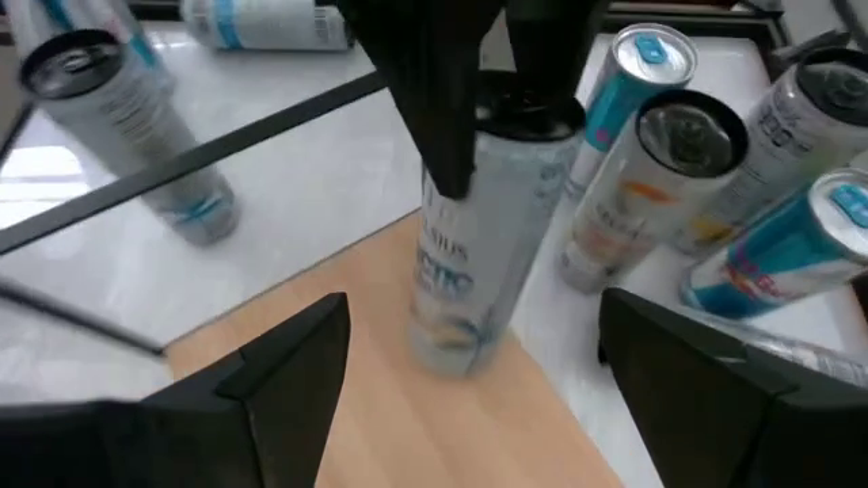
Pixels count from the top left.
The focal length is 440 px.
Q: Is the Red Bull can seen at column 800, row 252 still farther away than 8 cm along the line the tool tip is pointing?
A: Yep.
Q: how much to move the arm left or right and up or down so it lines up with the canned beverage seen at column 673, row 160
(in cm) Roughly is fine.
A: Right 10 cm; up 2 cm.
Q: Teleop check — nudging the hand 20 cm forward, would it still be short of the canned beverage seen at column 673, row 160?
A: Nope.
Q: How far laterally do the gripper fingers have to travel to be aligned with the Red Bull can seen at column 800, row 252? (in cm) Roughly is fine.
A: Right 18 cm.
